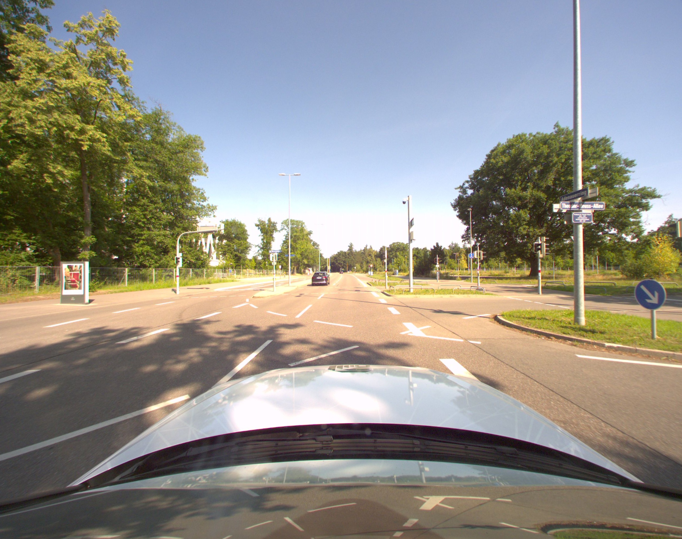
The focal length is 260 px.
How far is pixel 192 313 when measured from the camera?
10.1 m

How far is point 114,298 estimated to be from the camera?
1748 centimetres

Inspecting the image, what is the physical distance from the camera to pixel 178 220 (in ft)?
124

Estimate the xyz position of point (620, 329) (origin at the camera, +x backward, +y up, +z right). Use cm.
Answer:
(-567, -135, 609)

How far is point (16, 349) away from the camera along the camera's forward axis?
557cm

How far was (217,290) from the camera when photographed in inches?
1029

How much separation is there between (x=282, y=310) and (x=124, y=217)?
3231cm

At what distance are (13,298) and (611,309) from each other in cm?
3129

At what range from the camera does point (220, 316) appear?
30.4ft

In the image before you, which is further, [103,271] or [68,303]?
[103,271]

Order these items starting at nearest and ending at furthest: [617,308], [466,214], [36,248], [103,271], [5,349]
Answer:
1. [5,349]
2. [617,308]
3. [36,248]
4. [103,271]
5. [466,214]

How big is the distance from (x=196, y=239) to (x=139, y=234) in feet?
40.8

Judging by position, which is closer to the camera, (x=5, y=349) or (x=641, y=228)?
(x=5, y=349)

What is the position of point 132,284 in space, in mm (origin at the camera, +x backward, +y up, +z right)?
(-26449, -1723, -22087)

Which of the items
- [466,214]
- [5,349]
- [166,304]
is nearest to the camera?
[5,349]

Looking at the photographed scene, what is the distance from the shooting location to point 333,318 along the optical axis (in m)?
8.16

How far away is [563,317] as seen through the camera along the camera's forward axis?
7.22 m

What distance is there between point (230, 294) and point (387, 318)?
14990mm

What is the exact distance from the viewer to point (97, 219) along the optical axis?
76.8ft

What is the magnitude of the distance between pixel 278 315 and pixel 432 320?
5063mm

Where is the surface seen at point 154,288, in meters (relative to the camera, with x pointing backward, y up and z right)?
(-24.87, -1.93, -18.62)

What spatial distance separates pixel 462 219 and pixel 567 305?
3025 cm

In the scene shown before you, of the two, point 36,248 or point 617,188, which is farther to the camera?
point 617,188
